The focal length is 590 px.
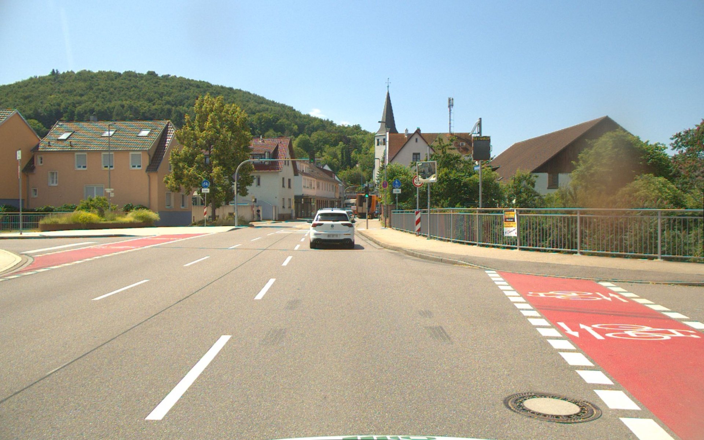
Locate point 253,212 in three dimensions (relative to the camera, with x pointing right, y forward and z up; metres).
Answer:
(-13.09, 74.17, 0.43)

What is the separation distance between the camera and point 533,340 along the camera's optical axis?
24.0 ft

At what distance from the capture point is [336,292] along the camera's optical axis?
11.2 metres

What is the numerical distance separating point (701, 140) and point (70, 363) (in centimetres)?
1663

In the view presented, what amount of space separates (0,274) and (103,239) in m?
14.0

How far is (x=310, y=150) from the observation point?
154 ft

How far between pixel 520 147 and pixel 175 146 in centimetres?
4094

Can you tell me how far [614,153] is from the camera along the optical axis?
4120 centimetres

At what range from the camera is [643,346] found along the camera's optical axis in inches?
274

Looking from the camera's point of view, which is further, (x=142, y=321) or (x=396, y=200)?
(x=396, y=200)

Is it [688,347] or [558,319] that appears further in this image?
[558,319]

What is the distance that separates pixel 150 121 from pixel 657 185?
45.0 meters

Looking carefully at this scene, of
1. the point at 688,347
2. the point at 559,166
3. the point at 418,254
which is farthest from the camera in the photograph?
the point at 559,166

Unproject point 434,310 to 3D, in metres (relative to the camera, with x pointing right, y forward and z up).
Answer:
(1.21, 9.37, -1.42)

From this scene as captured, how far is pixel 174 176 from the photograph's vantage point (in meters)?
49.0

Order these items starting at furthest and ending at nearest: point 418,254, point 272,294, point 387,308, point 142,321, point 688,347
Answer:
point 418,254
point 272,294
point 387,308
point 142,321
point 688,347

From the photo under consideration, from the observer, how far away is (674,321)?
8525mm

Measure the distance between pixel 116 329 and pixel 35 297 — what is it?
415 centimetres

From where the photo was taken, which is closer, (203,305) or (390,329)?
(390,329)

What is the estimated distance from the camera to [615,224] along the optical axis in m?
17.3

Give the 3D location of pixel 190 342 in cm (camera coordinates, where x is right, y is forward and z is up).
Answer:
(-194, 686, -139)

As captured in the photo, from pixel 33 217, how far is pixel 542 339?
52508mm

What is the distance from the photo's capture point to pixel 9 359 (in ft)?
20.1
